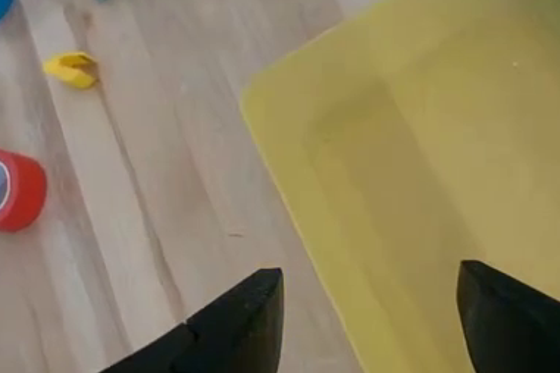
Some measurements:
Operator: Work out how far the gripper fingertips are from the yellow bin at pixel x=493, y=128. Roughly is fine.
Robot: roughly 20 centimetres
